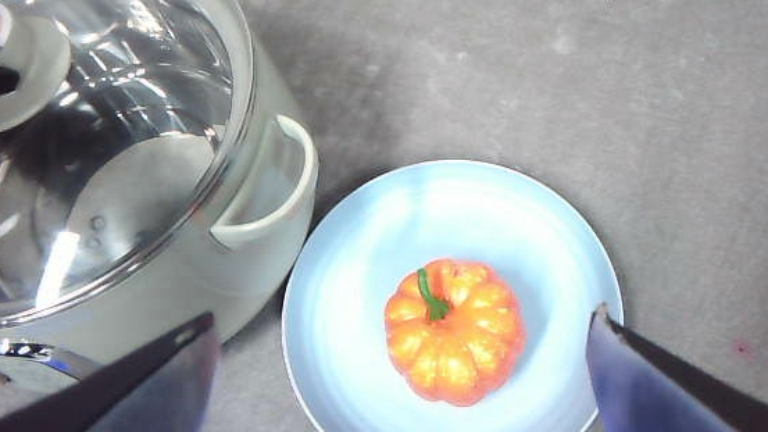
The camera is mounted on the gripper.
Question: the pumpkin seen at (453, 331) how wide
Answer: The pumpkin seen at (453, 331): about 7.5 cm.

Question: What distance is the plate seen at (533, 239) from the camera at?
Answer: About 39.9 cm from the camera.

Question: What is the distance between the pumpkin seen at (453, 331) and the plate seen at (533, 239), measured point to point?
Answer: 10.1 cm

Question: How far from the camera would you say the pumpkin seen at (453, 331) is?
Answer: Maybe 32.9 cm.

